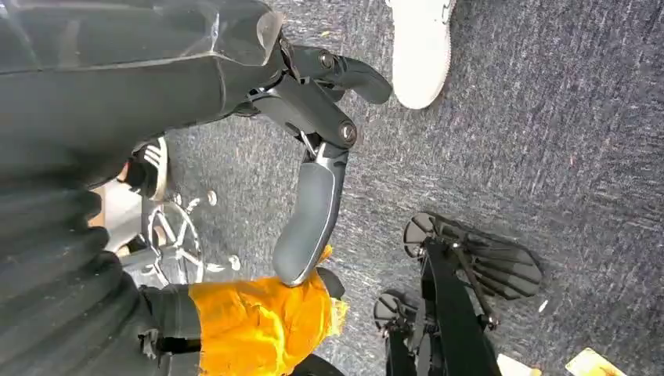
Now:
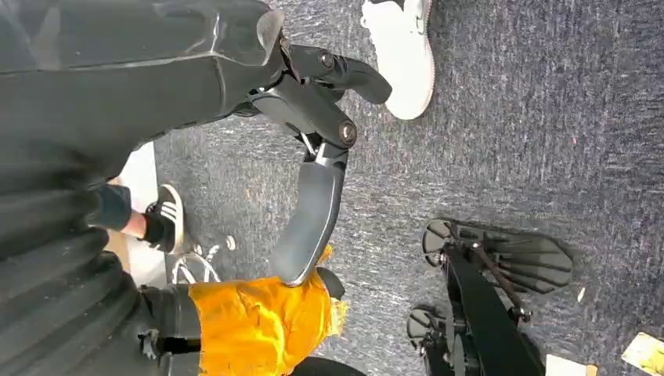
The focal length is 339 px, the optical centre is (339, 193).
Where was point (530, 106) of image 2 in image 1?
[536, 119]
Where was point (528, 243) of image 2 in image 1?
[505, 251]
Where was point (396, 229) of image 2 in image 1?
[381, 214]
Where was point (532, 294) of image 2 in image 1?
[499, 299]
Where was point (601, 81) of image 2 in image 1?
[611, 108]
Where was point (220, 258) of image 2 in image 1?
[199, 212]
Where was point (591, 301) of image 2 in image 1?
[551, 313]
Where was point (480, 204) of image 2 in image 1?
[467, 205]
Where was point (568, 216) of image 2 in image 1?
[548, 232]
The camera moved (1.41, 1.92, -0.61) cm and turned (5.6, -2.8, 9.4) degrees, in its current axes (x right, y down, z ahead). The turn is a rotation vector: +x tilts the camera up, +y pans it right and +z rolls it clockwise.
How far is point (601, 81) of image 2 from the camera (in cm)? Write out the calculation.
Match in image 1: (611, 108)
Lens distortion: small
Corrected for the turn = (611, 108) rotated by (-5.6, 2.8, -9.4) degrees = (616, 95)
Shift in x = 616 - 601 = 15 px
Pixels from centre = 616 - 339 = 277 px
Depth = (focal length * move right - pixels from centre * move ahead) / shift = (339 * 1.41 - 277 * (-0.61)) / 15 = (477.99 - (-168.97)) / 15 = 646.96 / 15 = 43.1 cm
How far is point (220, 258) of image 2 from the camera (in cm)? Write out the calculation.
Match in image 1: (199, 212)
Lens distortion: small
Corrected for the turn = (199, 212) rotated by (-5.6, 2.8, -9.4) degrees = (224, 266)
Shift in y = 266 - 258 = 8 px, too small to triangulate
Estimated depth: about 102.2 cm
